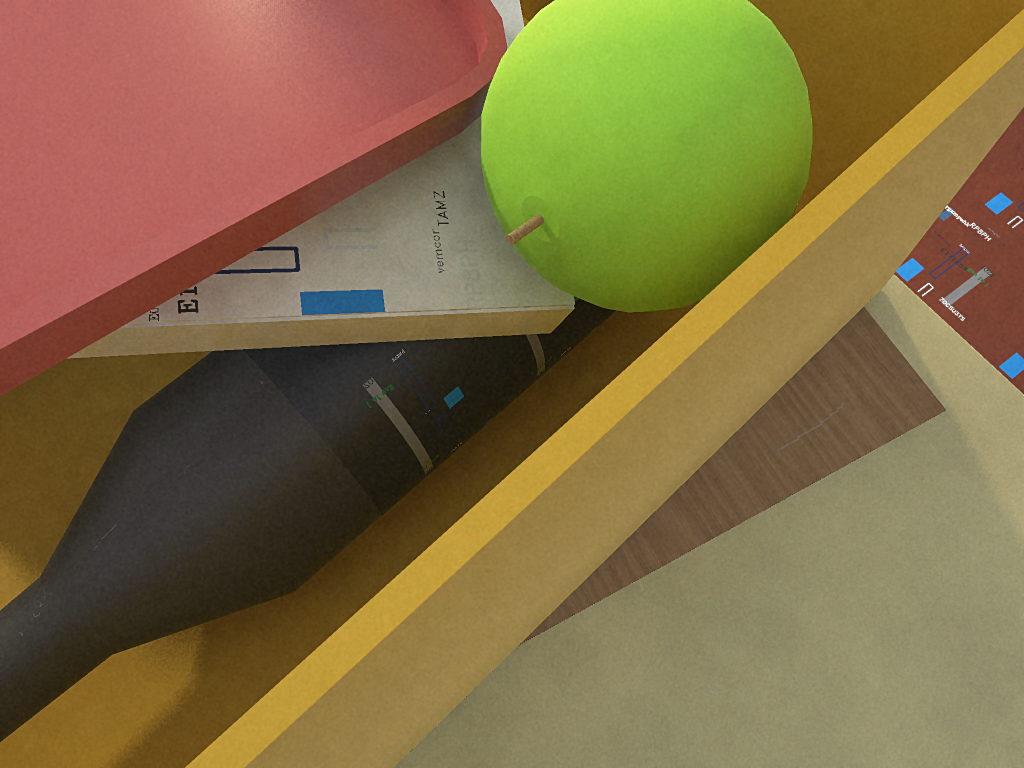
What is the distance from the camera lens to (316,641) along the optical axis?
28.3 centimetres

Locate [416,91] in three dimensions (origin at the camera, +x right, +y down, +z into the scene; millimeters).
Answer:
(-26, -78, 221)

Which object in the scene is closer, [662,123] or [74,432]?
[662,123]

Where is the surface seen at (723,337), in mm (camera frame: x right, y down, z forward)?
(38, -8, 150)

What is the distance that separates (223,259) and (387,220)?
0.07 meters

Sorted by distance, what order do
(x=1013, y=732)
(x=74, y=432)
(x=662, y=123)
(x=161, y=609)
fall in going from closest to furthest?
1. (x=662, y=123)
2. (x=161, y=609)
3. (x=1013, y=732)
4. (x=74, y=432)

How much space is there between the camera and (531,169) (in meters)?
0.19

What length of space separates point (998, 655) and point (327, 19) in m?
0.29

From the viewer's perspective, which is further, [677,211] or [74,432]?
[74,432]

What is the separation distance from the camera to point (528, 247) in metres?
0.21

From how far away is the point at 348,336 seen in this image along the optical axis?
0.23 meters

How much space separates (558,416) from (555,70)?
0.515 feet

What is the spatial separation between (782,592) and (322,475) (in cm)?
16.5

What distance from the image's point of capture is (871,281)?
0.922 feet

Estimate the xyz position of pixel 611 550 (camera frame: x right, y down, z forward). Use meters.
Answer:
(0.034, 0.057, 0.285)

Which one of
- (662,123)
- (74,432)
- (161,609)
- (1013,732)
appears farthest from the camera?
(74,432)

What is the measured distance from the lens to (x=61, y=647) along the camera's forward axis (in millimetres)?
235

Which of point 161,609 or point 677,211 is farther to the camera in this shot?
point 161,609

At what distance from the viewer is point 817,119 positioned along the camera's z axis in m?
0.30

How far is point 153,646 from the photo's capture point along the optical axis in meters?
0.28

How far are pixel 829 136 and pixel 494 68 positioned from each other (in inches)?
5.55

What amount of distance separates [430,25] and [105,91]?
94 millimetres

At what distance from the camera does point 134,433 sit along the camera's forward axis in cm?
23.9
